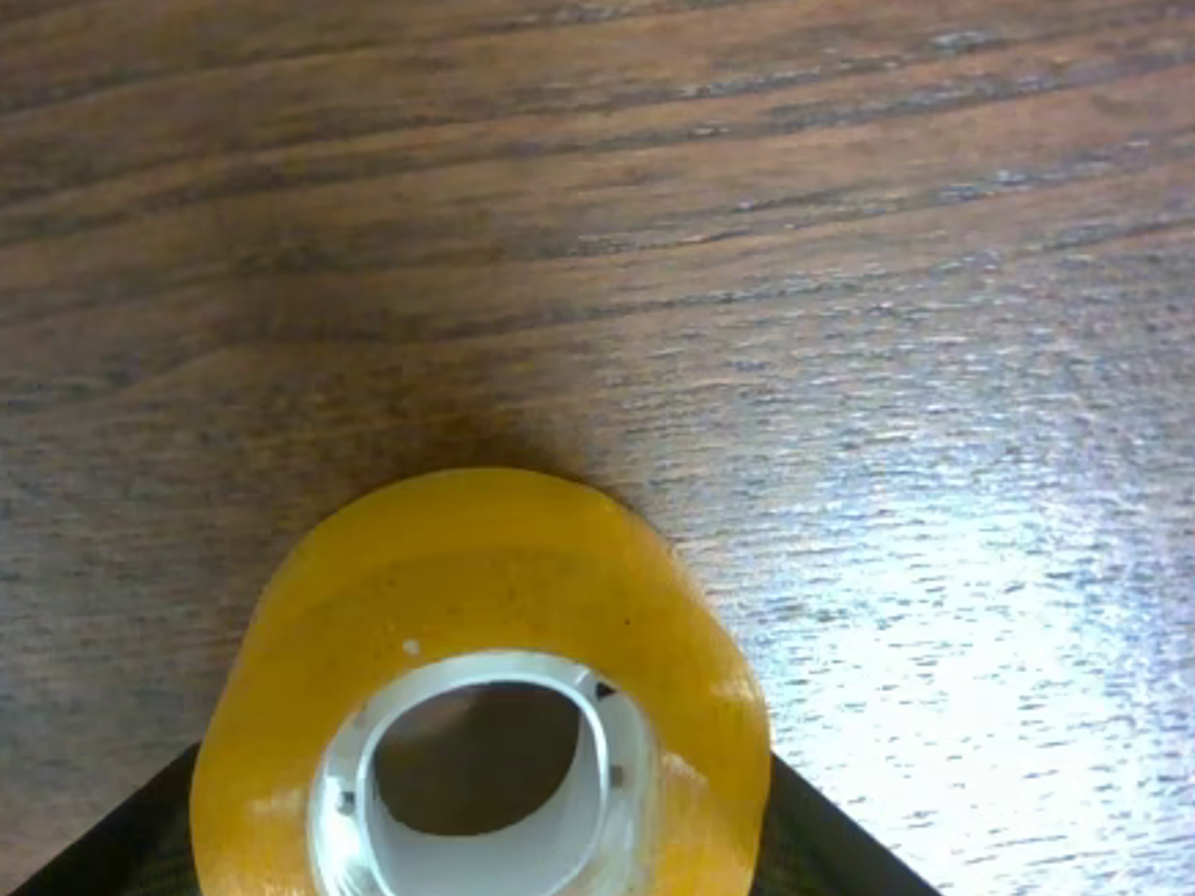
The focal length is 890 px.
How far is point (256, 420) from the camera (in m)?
0.085
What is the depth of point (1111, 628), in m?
0.098
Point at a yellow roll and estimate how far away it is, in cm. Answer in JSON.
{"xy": [478, 598], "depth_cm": 7.1}
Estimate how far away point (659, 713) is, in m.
0.074
